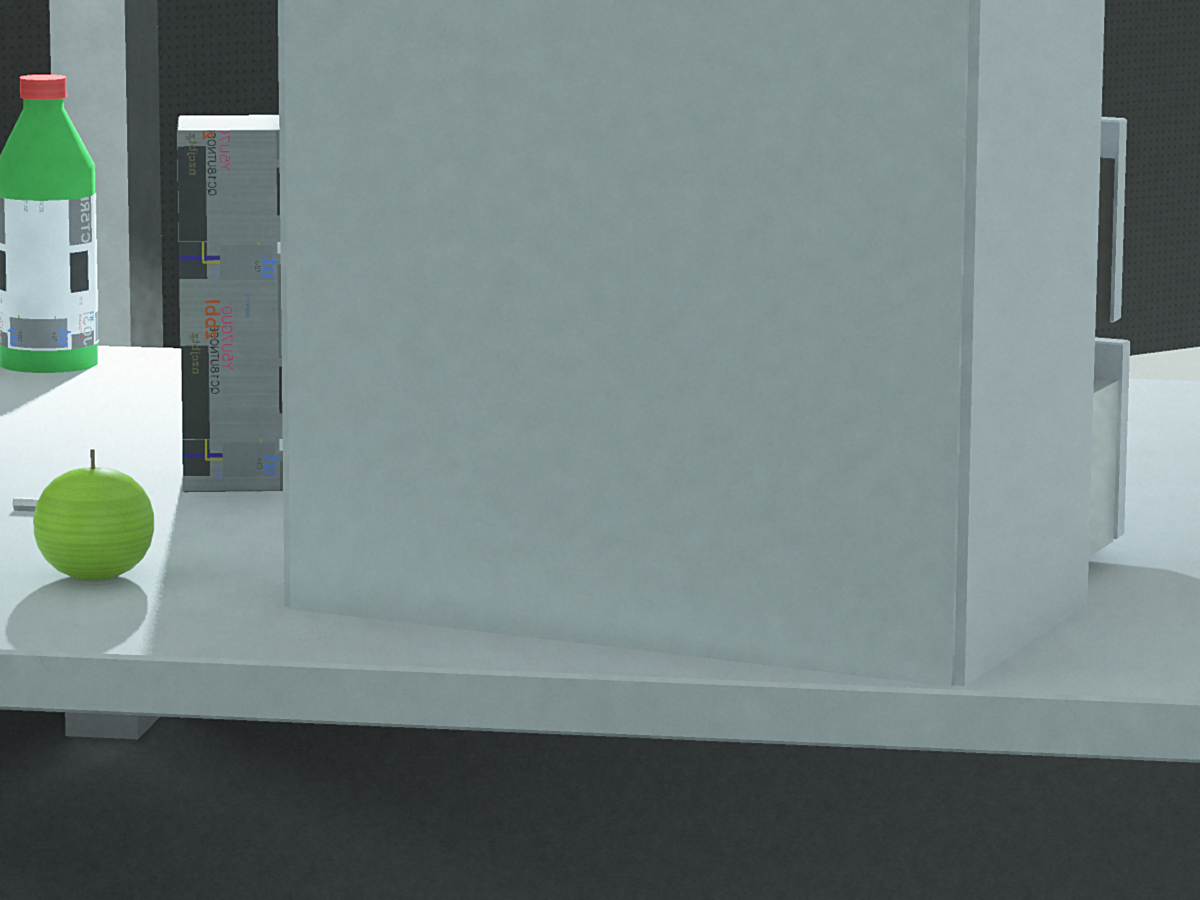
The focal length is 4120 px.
1. I'd like to know which is nearer the camera: the bottle at <47, 238> or the spot at <757, 420>.
The spot at <757, 420>
2. Is the box at <230, 303> more distant from the camera than 5 feet?
Yes
3. Find the distance between the bottle at <47, 238> and the spot at <1182, 323>. I need it in feet. No need to be exact.
~17 feet
4. Looking at this photo, what's the depth of the spot at <1182, 323>, in feet? No need to be exact.
~26 feet
5. Camera distance of the spot at <237, 438>, in feet? No need to be exact.
~8 feet
6. What depth does the camera see the spot at <366, 596> at, in feet? No need to be exact.
~7 feet
